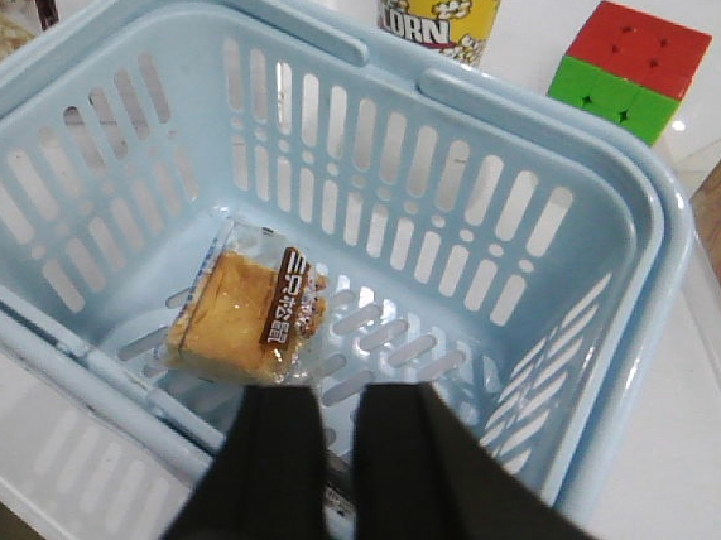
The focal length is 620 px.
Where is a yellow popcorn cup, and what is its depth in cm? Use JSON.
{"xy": [437, 5], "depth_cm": 45.5}
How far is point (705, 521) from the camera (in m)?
0.369
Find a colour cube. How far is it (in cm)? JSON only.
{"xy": [631, 67], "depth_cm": 45.3}
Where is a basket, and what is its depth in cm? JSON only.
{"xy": [494, 115], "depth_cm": 30.4}
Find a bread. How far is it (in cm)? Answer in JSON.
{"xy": [248, 317], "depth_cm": 38.1}
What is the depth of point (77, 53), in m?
0.325
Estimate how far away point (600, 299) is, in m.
0.271
